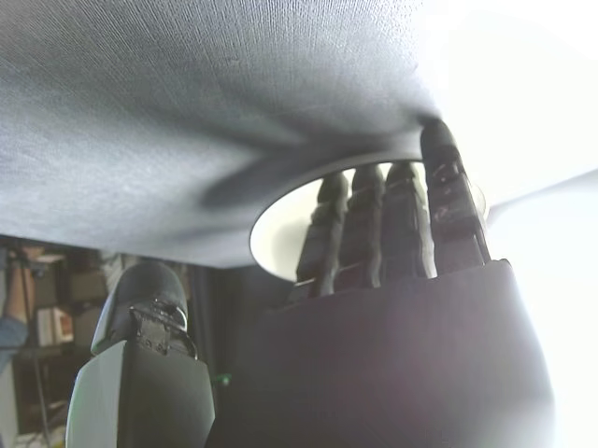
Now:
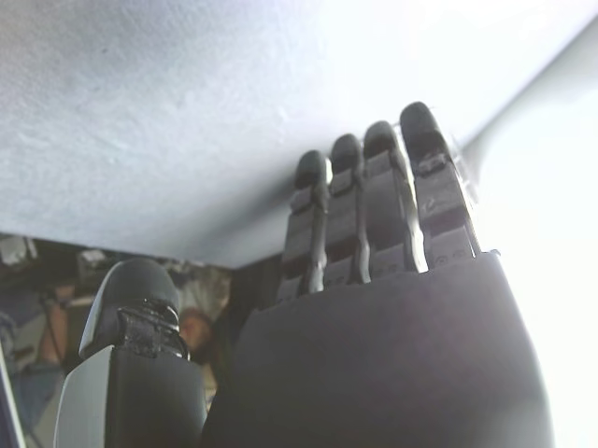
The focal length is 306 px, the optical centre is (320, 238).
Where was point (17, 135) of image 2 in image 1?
[165, 197]
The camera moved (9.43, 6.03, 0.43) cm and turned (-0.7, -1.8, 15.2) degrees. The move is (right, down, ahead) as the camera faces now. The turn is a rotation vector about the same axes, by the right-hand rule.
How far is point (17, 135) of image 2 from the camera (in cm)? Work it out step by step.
Match in image 1: (165, 197)
Lens distortion: too large to triangulate
Depth by eye ≈ 18.2 cm
